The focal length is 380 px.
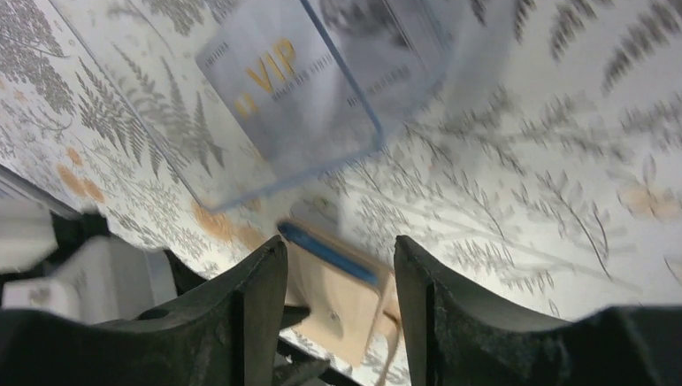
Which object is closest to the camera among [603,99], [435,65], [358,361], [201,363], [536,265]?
[201,363]

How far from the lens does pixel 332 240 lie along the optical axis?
8.91 inches

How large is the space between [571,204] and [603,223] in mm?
13

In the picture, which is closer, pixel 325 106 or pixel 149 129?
pixel 325 106

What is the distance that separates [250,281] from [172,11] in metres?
0.16

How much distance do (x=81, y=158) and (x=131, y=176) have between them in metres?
0.07

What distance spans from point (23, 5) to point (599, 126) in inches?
13.55

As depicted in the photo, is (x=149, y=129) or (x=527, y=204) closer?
(x=527, y=204)

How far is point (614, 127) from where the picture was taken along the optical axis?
12.1cm

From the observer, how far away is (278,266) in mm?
127

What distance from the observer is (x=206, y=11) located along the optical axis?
180 mm

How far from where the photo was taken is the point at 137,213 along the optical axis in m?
0.35

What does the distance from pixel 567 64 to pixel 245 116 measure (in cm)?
15.0

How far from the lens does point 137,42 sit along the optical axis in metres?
0.22

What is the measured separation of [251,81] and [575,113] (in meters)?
0.14

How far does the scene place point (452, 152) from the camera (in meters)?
0.15

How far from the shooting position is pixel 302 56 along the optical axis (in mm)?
167

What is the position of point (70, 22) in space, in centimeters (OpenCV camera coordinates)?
(-17.1, -10.8, 24.1)

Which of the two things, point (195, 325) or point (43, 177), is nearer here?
point (195, 325)

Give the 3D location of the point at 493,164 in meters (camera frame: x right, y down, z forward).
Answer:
(0.059, -0.011, 0.149)

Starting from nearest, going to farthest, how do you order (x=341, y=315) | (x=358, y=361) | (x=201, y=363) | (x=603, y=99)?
(x=201, y=363) → (x=603, y=99) → (x=341, y=315) → (x=358, y=361)

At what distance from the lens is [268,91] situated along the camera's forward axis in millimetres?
188

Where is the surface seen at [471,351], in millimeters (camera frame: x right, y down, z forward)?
(21, 26, 61)
